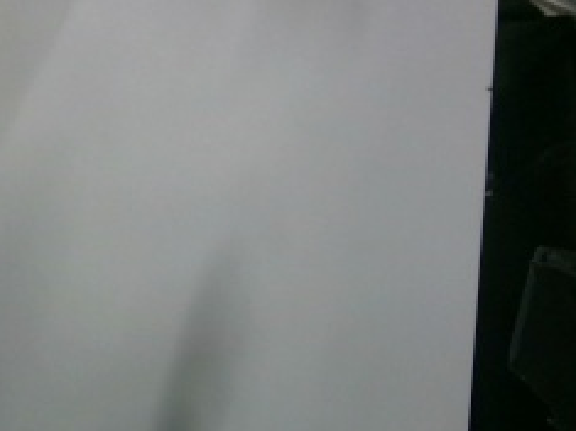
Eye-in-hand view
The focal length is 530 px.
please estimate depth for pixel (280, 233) 21.8 cm.
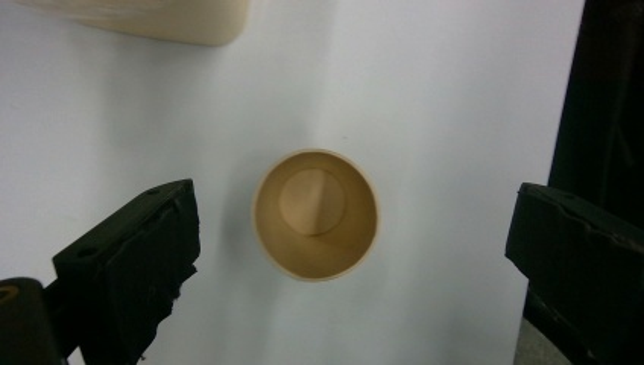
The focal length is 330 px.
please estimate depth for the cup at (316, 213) 26.4 cm.
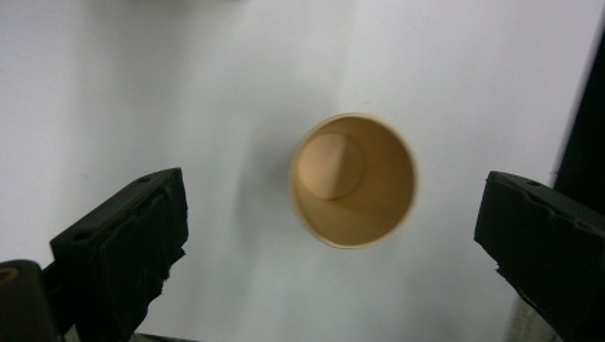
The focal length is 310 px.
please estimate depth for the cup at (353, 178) 24.6 cm.
